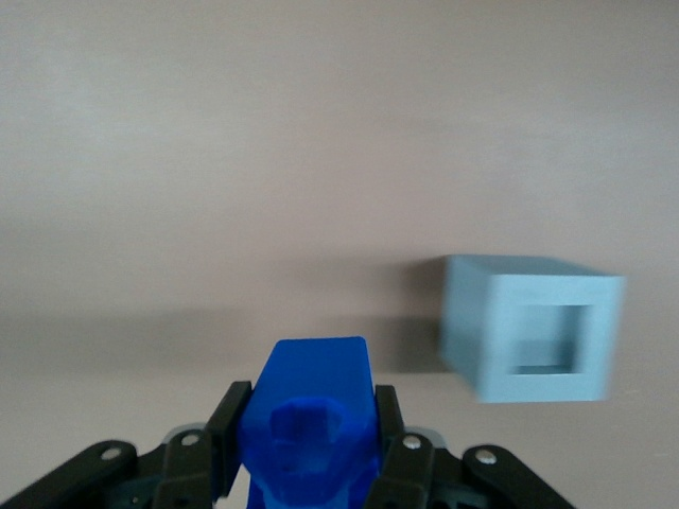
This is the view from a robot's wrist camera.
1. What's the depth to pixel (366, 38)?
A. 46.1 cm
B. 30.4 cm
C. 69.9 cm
B. 30.4 cm
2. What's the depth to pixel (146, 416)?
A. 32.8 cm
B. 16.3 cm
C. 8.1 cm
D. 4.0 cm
A. 32.8 cm
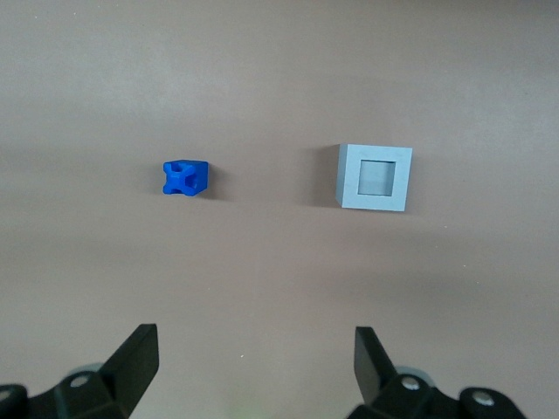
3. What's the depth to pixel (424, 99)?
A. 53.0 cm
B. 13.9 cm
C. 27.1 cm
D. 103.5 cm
A. 53.0 cm
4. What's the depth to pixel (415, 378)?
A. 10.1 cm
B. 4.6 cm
A. 10.1 cm
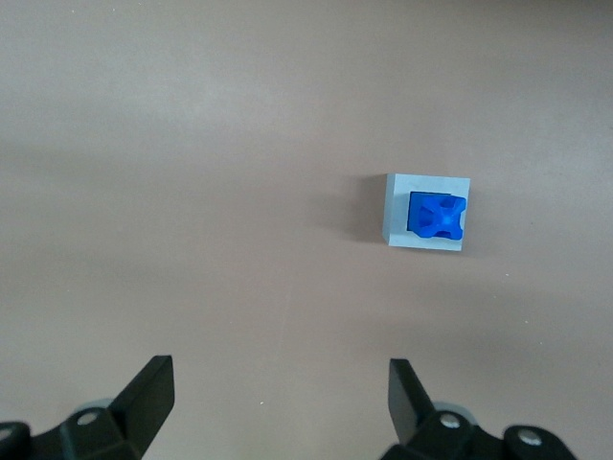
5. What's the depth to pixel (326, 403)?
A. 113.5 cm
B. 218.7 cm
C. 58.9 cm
C. 58.9 cm
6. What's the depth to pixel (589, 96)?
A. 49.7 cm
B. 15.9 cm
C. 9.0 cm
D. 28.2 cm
A. 49.7 cm
